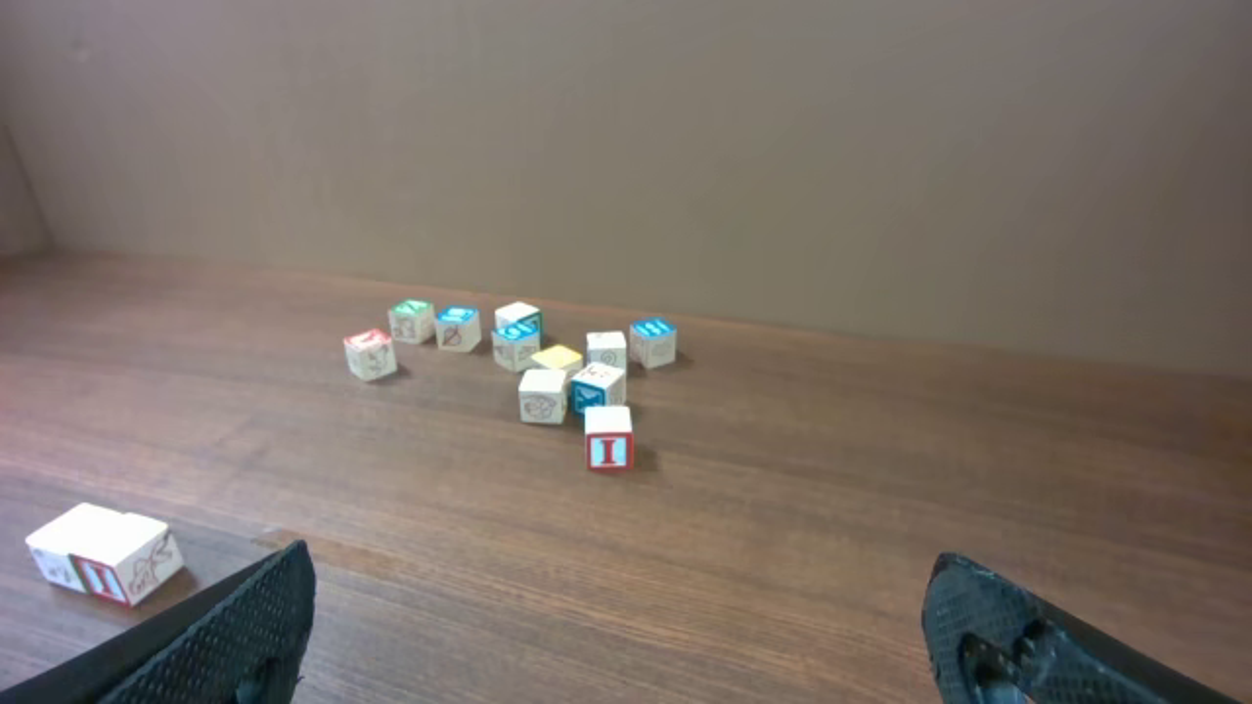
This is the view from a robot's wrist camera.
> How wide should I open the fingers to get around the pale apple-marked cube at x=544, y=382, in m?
That'd be about 0.035 meters.
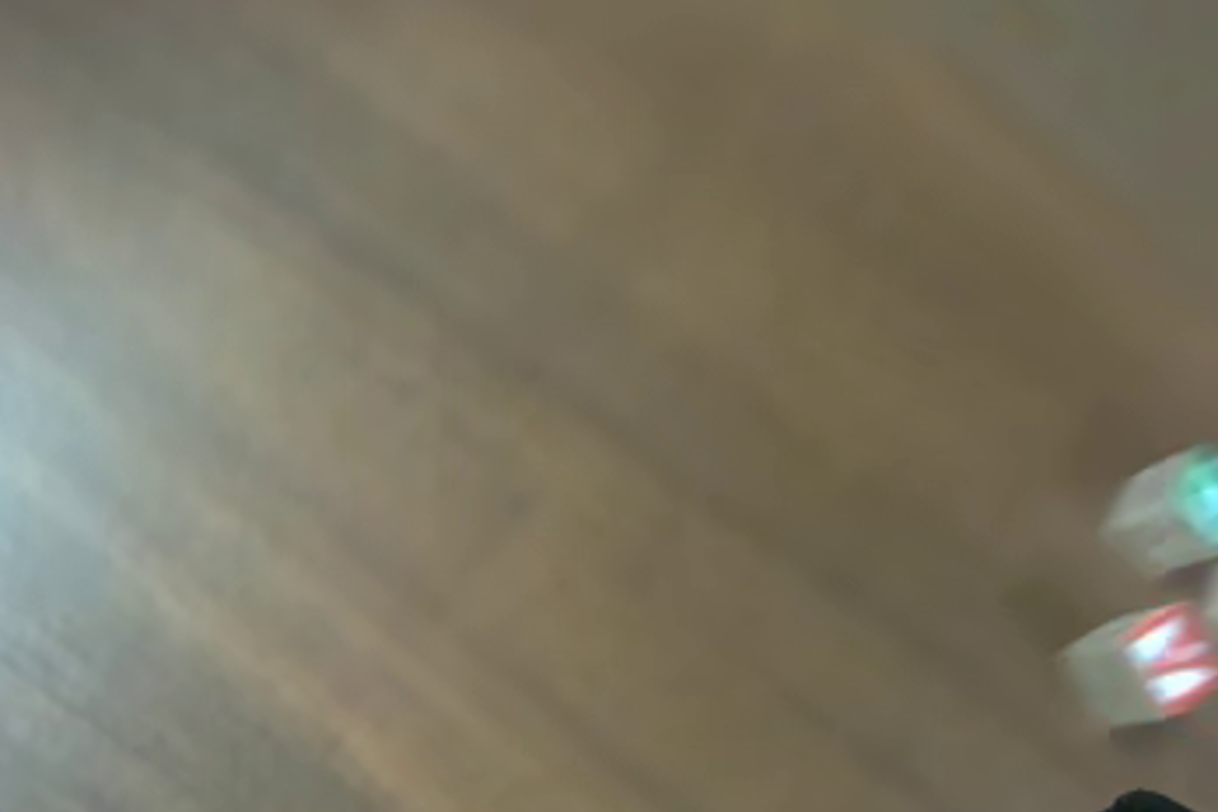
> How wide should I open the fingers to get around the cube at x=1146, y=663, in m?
That'd be about 0.044 meters.
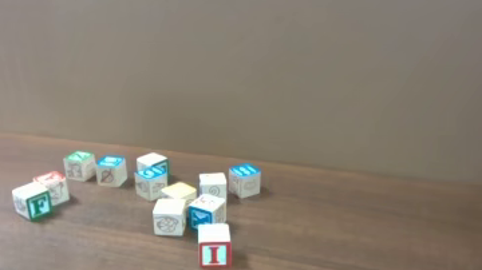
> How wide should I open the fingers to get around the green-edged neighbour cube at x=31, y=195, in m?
That'd be about 0.039 meters.
